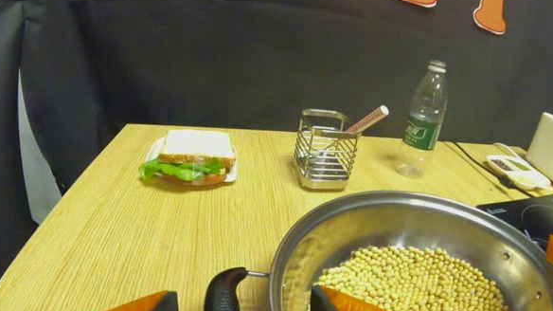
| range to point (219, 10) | 0.59 metres |
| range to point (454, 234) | 0.29 metres |
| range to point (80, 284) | 0.21 metres |
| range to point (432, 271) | 0.27 metres |
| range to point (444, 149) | 0.67 metres |
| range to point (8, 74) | 0.43 metres |
